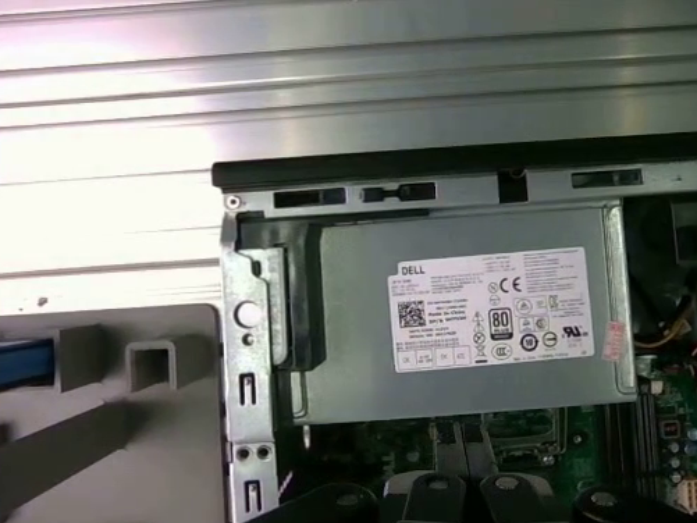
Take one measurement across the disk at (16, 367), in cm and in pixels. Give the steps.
Actual size: about 2.5 cm
Edges: (14, 343), (18, 387)
Apparent size = sqrt((18 - 14)^2 + (387 - 343)^2) = 44 px
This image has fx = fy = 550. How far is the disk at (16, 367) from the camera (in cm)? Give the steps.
Depth = focal length * actual size / apparent size = 550 * 2.5 / 44 = 31.2 cm
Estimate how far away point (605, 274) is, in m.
0.214
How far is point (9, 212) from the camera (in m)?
0.375
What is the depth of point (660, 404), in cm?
34.7
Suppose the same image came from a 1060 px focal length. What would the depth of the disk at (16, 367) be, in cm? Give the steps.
Depth = focal length * actual size / apparent size = 1060 * 2.5 / 44 = 60.2 cm
